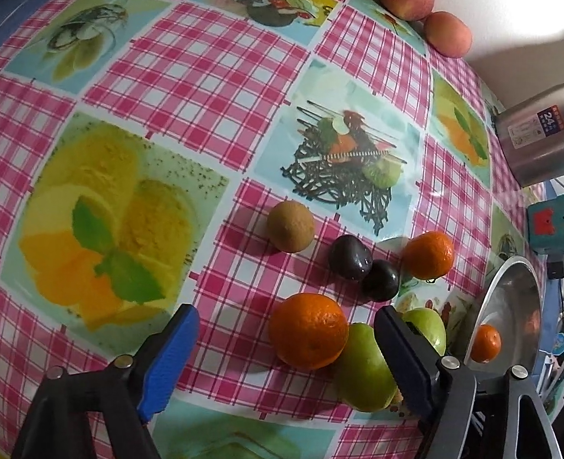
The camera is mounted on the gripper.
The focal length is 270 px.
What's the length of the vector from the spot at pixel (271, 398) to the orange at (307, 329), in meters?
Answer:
Around 0.059 m.
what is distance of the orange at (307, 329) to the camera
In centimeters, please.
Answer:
The camera is 11.4 cm from the orange at (307, 329).
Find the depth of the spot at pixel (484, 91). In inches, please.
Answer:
Roughly 11.8 in from the viewpoint.
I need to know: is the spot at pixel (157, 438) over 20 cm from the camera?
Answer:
Nope.
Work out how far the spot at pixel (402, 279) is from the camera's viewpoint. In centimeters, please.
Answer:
It's about 17.5 cm away.
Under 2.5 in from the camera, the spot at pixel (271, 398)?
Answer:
Nope.
